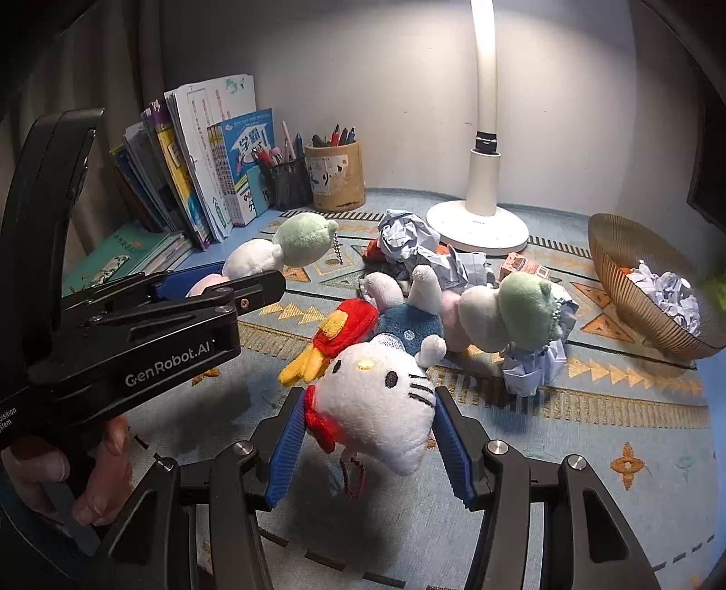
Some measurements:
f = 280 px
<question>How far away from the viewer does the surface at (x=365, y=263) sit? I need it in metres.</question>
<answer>About 0.339 m.</answer>
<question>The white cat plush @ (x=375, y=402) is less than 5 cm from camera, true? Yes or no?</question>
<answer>No.</answer>
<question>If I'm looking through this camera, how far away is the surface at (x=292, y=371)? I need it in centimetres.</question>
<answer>About 13.0 cm.</answer>
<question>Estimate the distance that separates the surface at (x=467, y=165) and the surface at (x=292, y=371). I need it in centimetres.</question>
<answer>About 44.7 cm.</answer>
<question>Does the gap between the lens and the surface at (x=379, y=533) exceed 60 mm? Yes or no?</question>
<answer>Yes.</answer>
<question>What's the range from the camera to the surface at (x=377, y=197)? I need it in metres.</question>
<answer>About 0.490 m.</answer>
